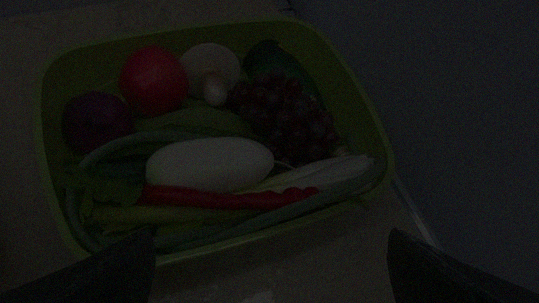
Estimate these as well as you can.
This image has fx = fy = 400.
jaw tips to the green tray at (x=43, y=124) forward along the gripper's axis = 22.1 cm
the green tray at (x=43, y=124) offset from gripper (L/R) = 22.8 cm to the left
